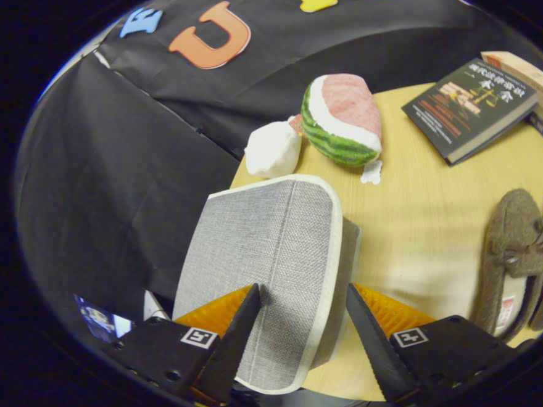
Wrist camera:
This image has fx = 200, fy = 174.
What is the depth value of the watermelon-slice plush at [342, 118]?
11.2 inches
Please determine how far apart pixel [202, 77] and the white plush at [273, 148] are.
21.8 inches
depth of the table at [428, 222]
8.5 inches
